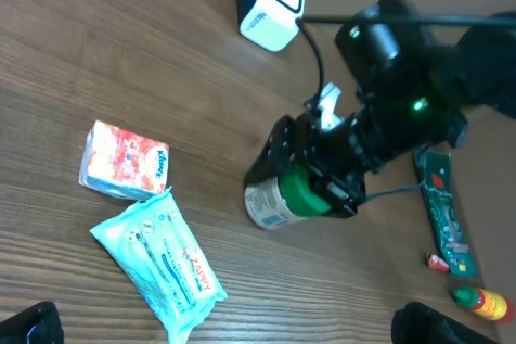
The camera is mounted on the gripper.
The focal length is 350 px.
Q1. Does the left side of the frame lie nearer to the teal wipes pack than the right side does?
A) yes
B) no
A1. A)

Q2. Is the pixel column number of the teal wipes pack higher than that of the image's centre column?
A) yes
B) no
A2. B)

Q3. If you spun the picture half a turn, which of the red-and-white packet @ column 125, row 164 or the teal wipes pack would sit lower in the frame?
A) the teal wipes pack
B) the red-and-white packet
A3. B)

